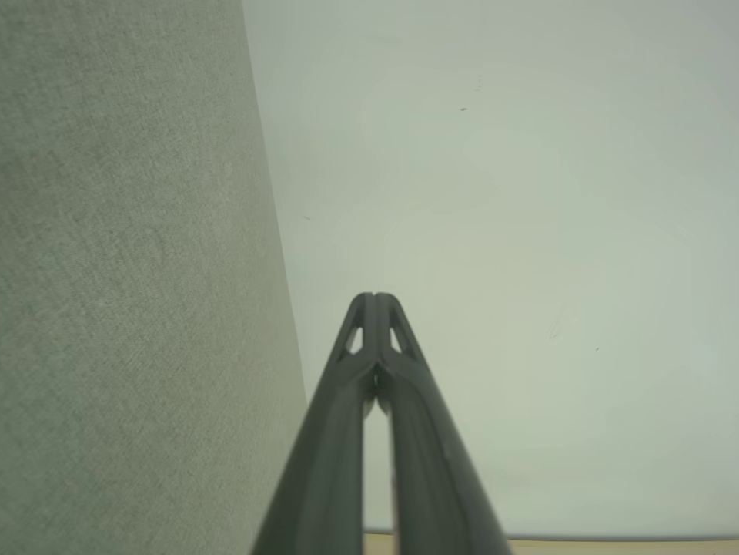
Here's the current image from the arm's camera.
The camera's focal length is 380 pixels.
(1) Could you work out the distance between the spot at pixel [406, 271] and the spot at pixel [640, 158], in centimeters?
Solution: 35.4 centimetres
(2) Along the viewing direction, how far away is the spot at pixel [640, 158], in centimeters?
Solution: 50.4 centimetres
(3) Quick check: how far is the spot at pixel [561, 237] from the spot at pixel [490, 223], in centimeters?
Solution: 10.9 centimetres
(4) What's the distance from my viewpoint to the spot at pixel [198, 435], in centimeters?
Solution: 24.9 centimetres
